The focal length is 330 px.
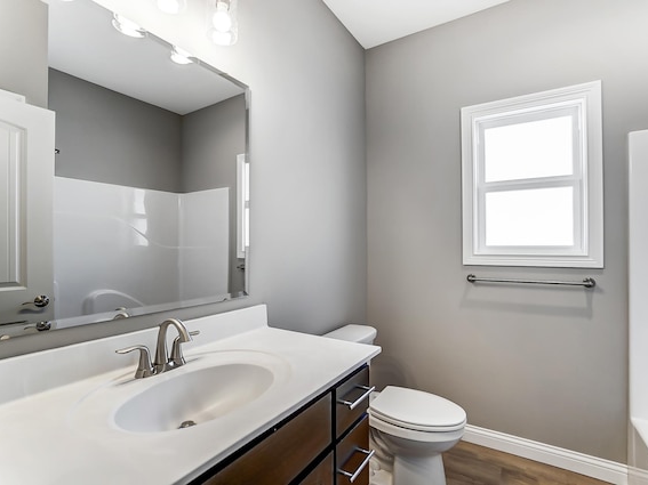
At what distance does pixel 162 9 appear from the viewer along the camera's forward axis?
1113 mm

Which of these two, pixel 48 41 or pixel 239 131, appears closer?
pixel 48 41

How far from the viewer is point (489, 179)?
84.3 inches

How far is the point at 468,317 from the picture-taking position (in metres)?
2.12

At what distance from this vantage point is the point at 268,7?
158cm

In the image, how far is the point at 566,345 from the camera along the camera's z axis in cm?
187

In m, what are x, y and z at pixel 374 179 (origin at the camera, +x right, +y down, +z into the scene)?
(0.37, -0.47, 2.48)

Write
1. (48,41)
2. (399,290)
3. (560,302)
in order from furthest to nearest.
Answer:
(399,290) → (560,302) → (48,41)

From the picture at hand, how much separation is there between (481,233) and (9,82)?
2230mm

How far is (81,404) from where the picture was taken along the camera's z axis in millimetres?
762

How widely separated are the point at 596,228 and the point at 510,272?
48 cm

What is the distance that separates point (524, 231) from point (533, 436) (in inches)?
47.7

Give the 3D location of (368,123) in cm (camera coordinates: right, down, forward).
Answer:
(33, -89, 250)

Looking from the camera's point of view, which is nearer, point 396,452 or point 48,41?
point 48,41

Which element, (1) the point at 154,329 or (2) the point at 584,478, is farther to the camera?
(2) the point at 584,478

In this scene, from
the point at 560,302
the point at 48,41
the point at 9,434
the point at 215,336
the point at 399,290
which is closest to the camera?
the point at 9,434

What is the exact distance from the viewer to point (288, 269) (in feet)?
5.56

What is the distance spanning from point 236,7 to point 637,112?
2.01 meters

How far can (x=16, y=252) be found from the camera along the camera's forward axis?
32.4 inches

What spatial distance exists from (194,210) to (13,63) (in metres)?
0.61

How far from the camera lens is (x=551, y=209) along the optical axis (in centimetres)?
198

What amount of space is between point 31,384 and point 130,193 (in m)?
0.57

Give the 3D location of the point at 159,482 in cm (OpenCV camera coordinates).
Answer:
(-25, 36, 50)
